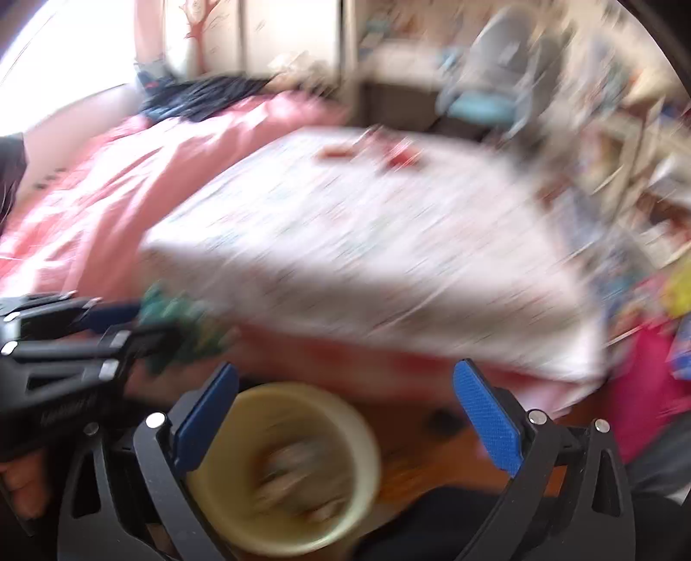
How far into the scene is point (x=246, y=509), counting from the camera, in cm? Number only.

28.7

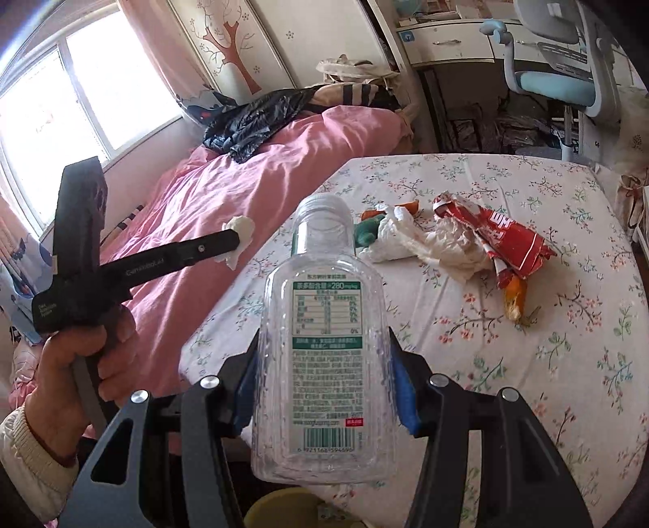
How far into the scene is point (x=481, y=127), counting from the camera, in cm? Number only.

98.7

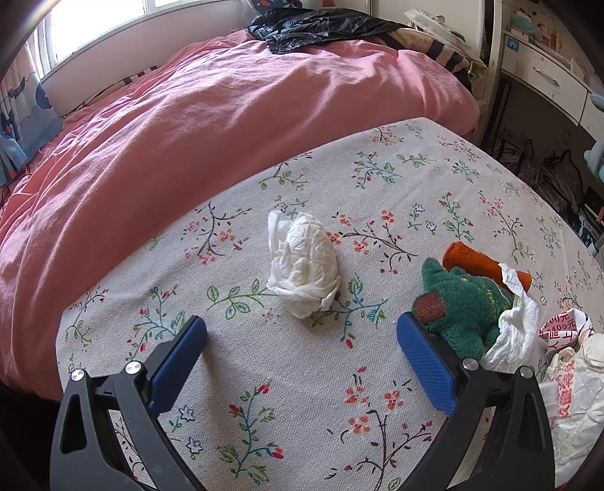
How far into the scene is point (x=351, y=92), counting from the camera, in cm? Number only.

22.6

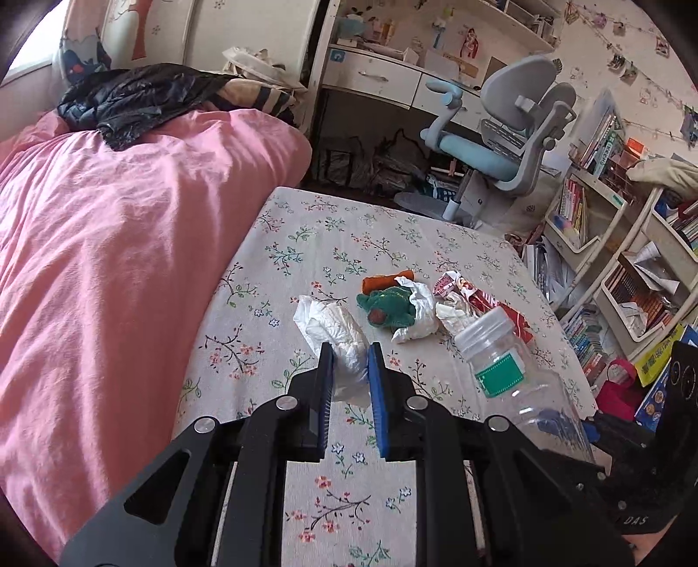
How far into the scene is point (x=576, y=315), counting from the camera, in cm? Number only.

68.5

